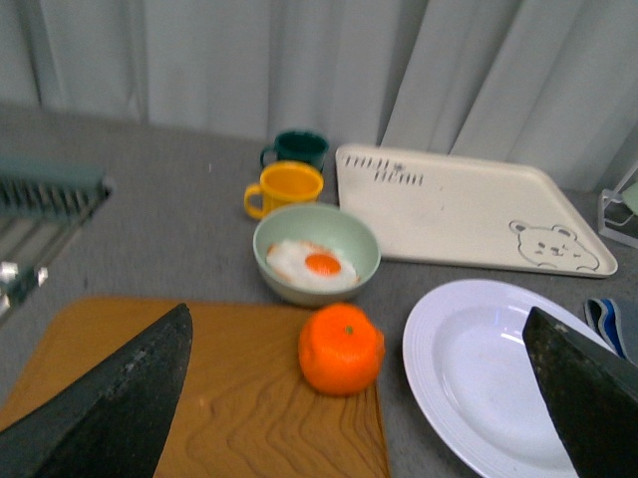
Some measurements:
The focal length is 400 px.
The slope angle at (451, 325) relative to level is 39 deg.
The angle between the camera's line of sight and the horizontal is 39 deg.
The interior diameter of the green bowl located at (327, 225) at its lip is 12.0 cm.
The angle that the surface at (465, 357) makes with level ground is 12 deg.
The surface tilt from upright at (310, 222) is 27 deg.
